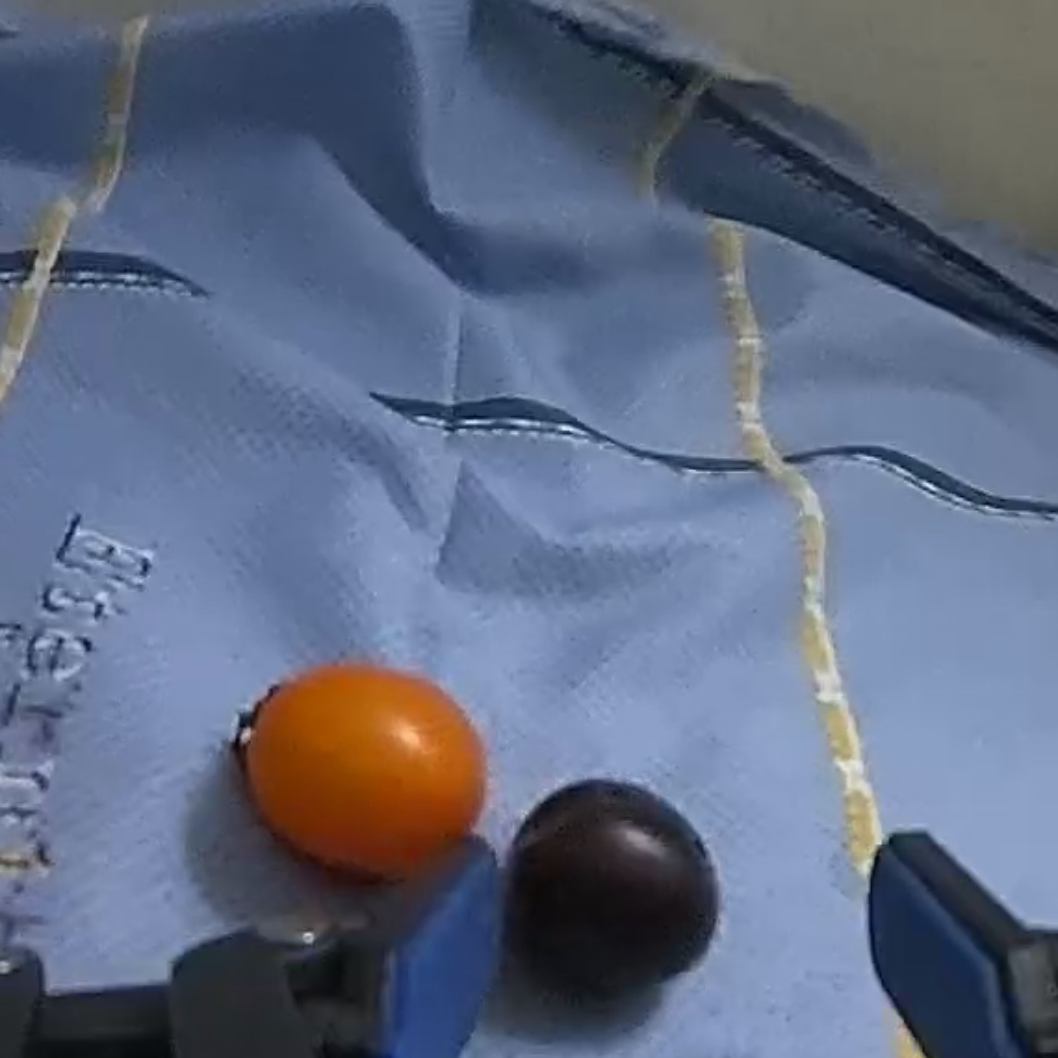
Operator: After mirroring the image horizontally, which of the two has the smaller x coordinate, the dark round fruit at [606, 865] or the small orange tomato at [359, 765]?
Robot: the dark round fruit
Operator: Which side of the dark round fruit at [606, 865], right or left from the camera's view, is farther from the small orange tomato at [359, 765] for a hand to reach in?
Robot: right
